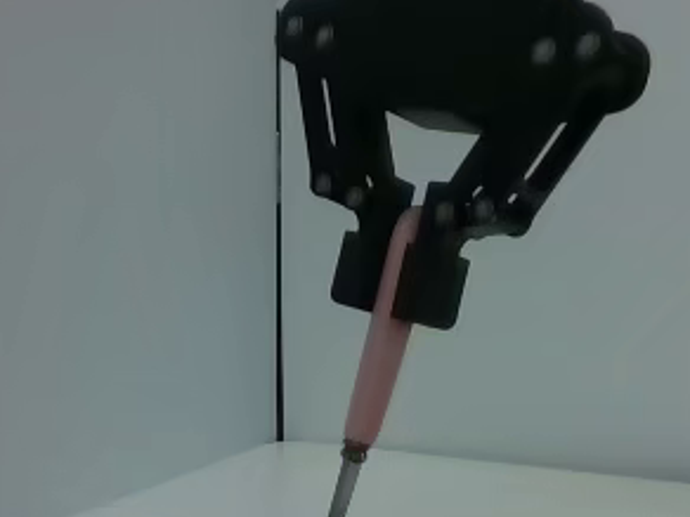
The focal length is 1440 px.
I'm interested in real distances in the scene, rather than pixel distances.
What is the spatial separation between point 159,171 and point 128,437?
5.99 inches

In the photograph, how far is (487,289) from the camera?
0.879 meters

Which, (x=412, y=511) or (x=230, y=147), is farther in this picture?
(x=230, y=147)

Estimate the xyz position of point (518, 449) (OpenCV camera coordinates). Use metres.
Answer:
(0.105, 0.117, 0.881)

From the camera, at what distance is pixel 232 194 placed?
883 millimetres

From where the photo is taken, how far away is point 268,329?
0.930 metres

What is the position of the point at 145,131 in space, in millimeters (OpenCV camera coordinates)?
(-111, -71, 796)

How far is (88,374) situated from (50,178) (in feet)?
0.361

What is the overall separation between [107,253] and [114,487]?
5.17 inches

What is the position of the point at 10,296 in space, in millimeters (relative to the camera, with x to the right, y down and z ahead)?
(-165, 19, 702)

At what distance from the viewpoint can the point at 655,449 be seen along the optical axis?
2.773 ft

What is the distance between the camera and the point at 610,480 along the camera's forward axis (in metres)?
0.839

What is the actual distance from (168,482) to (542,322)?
24.1 centimetres

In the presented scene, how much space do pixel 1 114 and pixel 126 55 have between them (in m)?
0.109

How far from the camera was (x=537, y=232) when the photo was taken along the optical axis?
0.861m

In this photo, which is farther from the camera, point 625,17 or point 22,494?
point 625,17

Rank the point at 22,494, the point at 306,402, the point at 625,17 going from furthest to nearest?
the point at 306,402 → the point at 625,17 → the point at 22,494

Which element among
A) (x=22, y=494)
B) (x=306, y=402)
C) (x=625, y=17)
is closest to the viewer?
(x=22, y=494)

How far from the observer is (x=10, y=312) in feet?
2.304

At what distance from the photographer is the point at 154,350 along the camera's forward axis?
0.816m

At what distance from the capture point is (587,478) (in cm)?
84.5

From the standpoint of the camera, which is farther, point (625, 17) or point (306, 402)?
point (306, 402)
